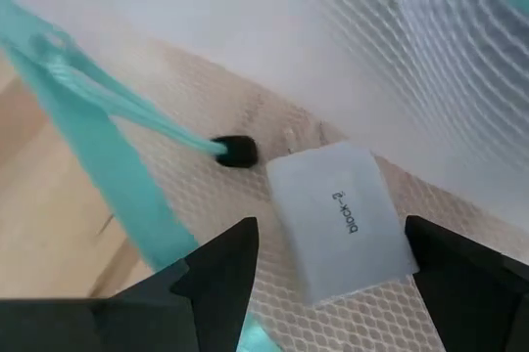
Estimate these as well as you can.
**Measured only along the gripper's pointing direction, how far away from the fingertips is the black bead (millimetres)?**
21 millimetres

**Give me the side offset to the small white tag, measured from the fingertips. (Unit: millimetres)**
right: 2 millimetres

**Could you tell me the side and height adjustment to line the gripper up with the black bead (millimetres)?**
left: 36 millimetres and up: 23 millimetres

